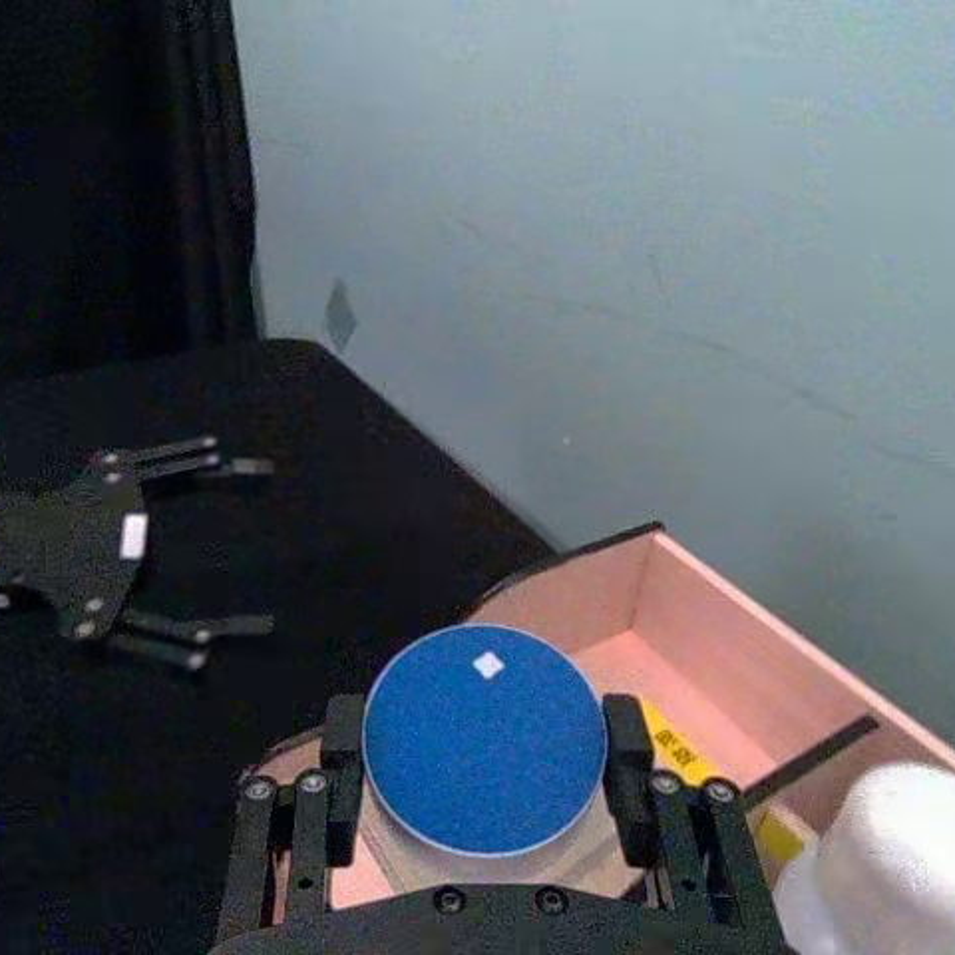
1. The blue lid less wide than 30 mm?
nope
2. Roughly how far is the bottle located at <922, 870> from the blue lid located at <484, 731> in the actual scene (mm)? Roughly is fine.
86 mm
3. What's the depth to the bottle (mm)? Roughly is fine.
145 mm
